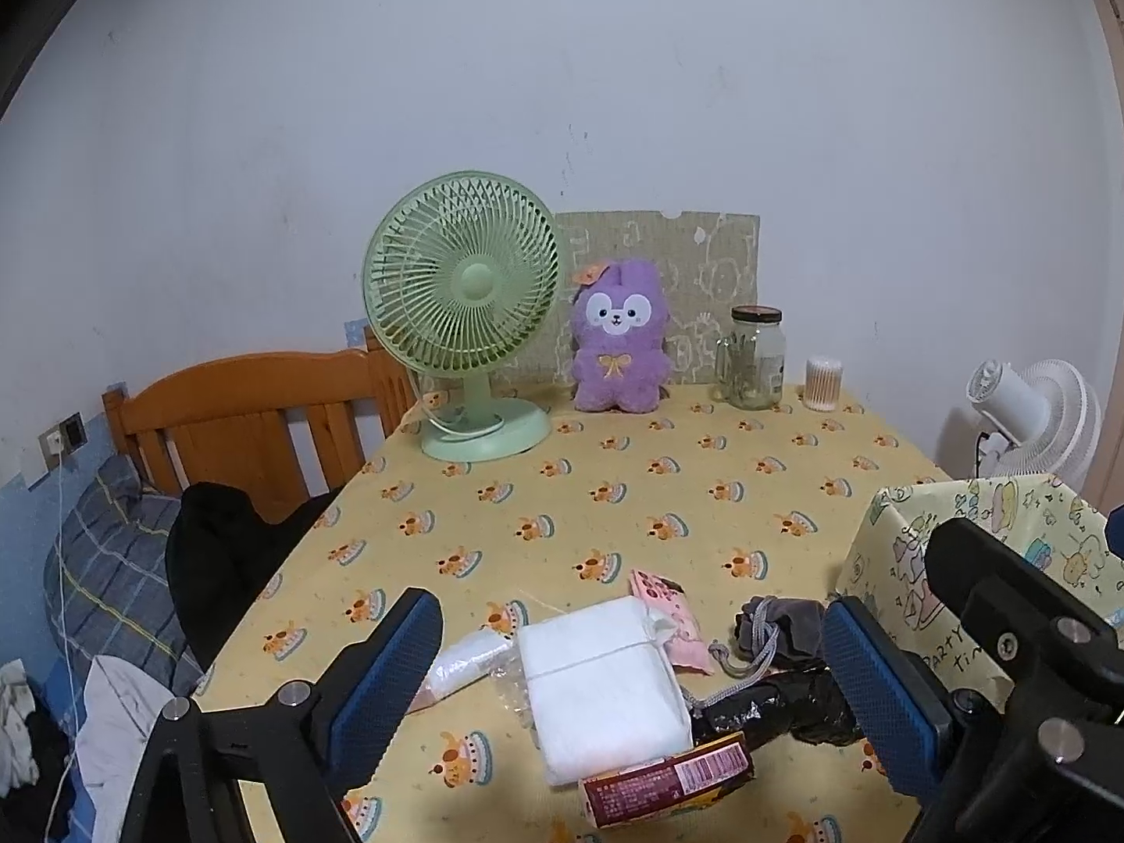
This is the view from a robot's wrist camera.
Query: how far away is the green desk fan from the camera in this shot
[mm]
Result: about 412 millimeters
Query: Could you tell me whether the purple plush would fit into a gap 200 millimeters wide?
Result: yes
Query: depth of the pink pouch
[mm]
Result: about 277 millimeters
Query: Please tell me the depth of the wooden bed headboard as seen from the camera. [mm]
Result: about 700 millimeters
